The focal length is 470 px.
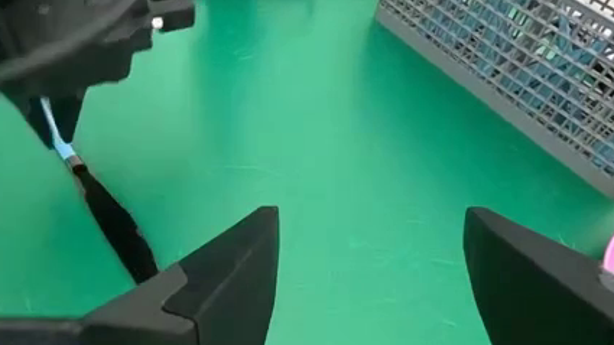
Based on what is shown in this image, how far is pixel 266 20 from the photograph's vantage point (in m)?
0.477

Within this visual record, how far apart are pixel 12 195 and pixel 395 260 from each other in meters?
0.260

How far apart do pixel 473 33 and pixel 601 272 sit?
38.7 centimetres

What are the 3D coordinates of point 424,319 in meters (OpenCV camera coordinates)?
(0.075, 0.094, 0.302)

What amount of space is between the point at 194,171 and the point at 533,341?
300 millimetres

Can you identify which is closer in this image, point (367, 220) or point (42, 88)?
point (42, 88)

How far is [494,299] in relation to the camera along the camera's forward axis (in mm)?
90

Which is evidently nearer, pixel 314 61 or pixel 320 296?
pixel 320 296

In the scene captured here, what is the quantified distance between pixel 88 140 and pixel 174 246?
11.3cm

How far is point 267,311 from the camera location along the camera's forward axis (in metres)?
0.096

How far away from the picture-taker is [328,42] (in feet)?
1.538

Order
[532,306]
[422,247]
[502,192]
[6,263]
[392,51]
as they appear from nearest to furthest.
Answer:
1. [532,306]
2. [6,263]
3. [422,247]
4. [502,192]
5. [392,51]

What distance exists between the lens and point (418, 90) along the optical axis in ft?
1.447

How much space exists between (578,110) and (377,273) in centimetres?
22.2

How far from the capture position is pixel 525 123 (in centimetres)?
41.8

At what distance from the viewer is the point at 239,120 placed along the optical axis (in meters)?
0.386

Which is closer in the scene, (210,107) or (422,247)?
(422,247)

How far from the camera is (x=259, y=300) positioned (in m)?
0.088

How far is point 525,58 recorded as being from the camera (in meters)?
0.392

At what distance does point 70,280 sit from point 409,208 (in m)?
0.232

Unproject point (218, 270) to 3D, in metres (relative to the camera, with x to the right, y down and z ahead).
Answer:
(-0.013, 0.015, 0.073)

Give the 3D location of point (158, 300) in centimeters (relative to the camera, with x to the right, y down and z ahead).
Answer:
(-2.0, 1.7, 6.4)

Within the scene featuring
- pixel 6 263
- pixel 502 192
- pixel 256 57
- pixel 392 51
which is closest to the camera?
pixel 6 263
